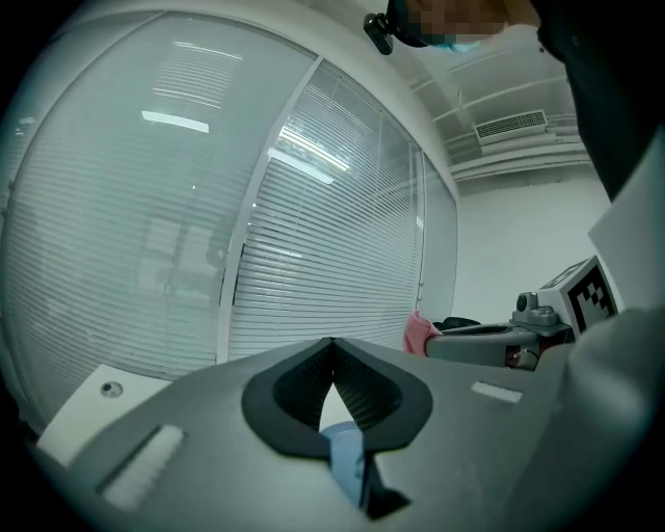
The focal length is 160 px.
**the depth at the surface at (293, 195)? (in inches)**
20.0

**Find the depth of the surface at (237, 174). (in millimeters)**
394

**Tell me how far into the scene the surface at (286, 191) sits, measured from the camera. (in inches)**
19.4

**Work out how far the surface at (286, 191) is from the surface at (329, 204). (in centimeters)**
17.9

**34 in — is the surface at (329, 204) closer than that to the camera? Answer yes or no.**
yes

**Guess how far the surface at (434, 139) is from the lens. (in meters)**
1.466

